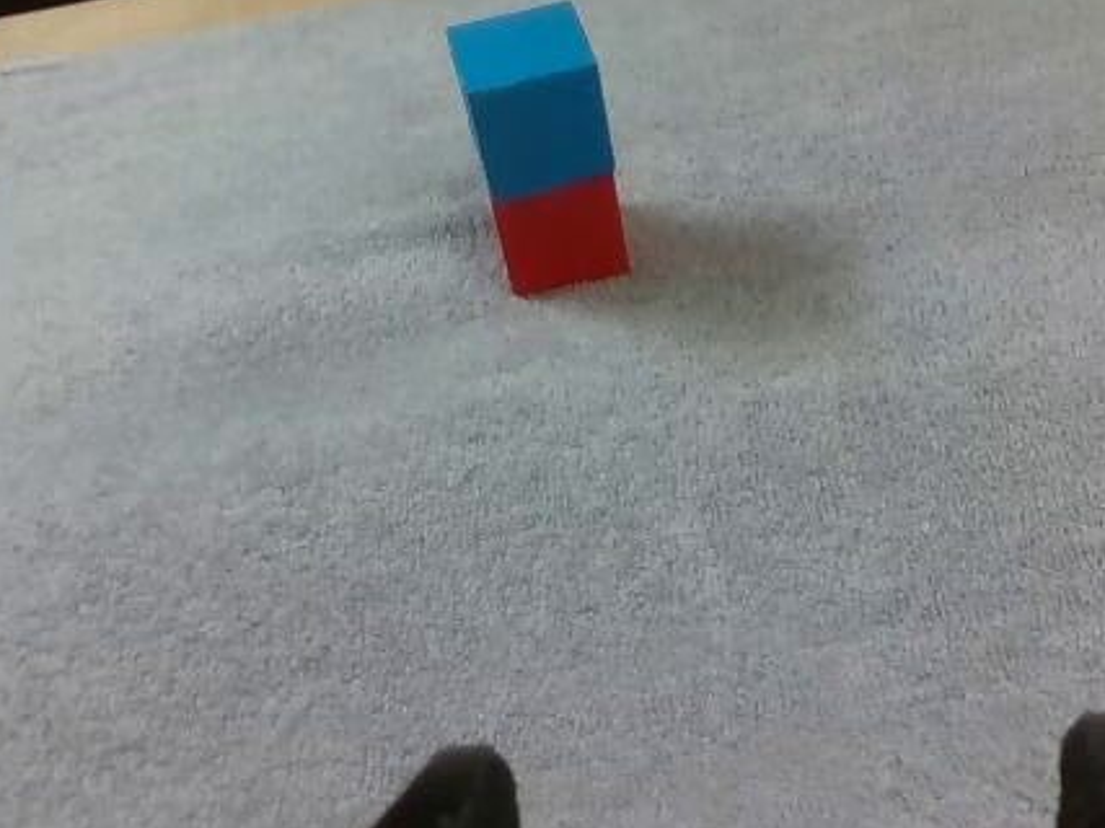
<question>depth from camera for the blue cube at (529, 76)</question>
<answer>0.46 m</answer>
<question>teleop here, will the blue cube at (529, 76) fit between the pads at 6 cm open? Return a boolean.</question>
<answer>true</answer>
